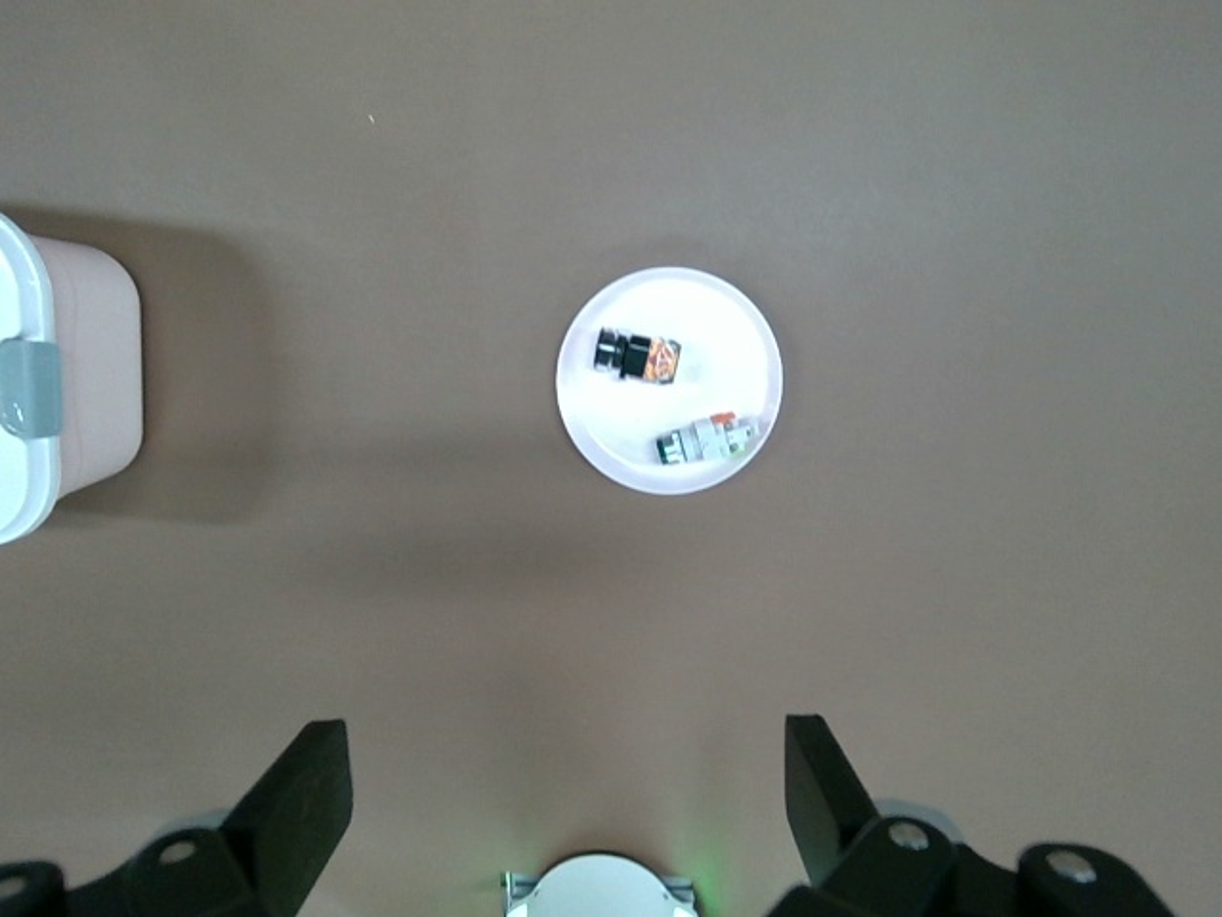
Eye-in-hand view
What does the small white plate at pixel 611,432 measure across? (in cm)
18.6 centimetres
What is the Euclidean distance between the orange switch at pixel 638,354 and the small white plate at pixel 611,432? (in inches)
2.8 inches
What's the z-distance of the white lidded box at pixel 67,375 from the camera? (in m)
0.531 metres
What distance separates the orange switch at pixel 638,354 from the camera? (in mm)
605 millimetres
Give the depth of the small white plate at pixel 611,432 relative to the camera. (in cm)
62.9 centimetres
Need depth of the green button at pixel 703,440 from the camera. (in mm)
610 millimetres
